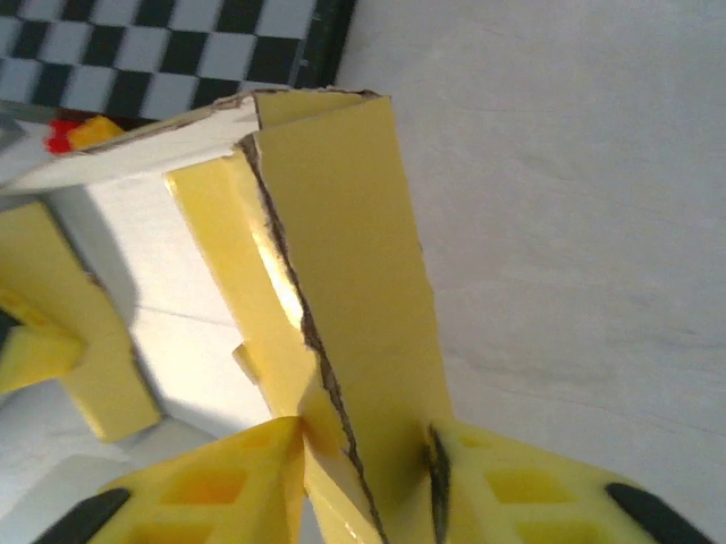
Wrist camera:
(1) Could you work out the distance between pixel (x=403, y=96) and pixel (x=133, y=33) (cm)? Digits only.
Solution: 23.4
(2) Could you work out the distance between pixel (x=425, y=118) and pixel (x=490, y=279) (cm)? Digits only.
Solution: 13.6
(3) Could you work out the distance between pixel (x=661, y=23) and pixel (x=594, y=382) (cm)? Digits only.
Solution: 26.8
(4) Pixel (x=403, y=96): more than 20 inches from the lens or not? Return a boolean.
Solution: false
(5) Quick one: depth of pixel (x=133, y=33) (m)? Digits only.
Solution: 0.371
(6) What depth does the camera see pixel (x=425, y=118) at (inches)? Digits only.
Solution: 13.7
